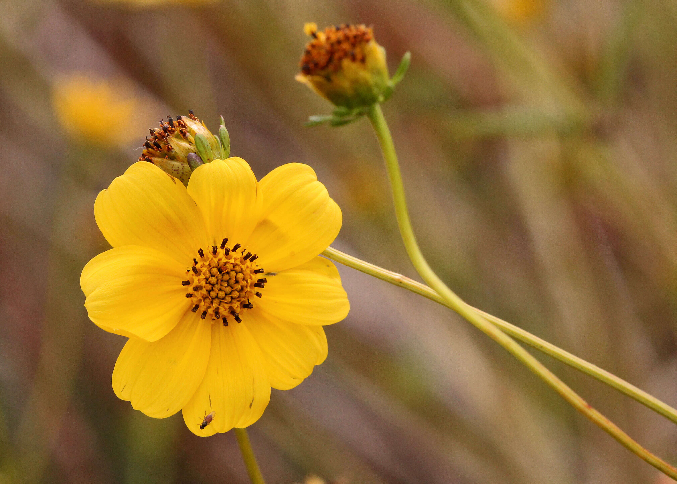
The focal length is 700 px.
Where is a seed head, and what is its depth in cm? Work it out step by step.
Position in the image: (345, 66)
Endpoints: (304, 30), (389, 96)
Size in the image = sqrt((389 - 304)^2 + (96 - 30)^2) = 108 px
Physical size ≈ 1.5 cm
Distance from the camera = focal length * physical size / size in the image = 700 * 1.5 / 108 = 9.7 cm
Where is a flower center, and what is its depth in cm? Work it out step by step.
Position in the image: (223, 282)
Endpoints: (196, 312), (250, 252)
Size in the image = sqrt((250 - 196)^2 + (312 - 252)^2) = 81 px
Physical size ≈ 1.3 cm
Distance from the camera = focal length * physical size / size in the image = 700 * 1.3 / 81 = 11.2 cm
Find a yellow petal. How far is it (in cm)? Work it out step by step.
Position in the image: (230, 383)
Endpoints: (212, 434), (245, 324)
Size in the image = sqrt((245 - 212)^2 + (434 - 324)^2) = 115 px
Physical size ≈ 1.7 cm
Distance from the camera = focal length * physical size / size in the image = 700 * 1.7 / 115 = 10.3 cm
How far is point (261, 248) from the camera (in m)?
0.11
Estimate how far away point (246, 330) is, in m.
0.11
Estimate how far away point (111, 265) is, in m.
0.10
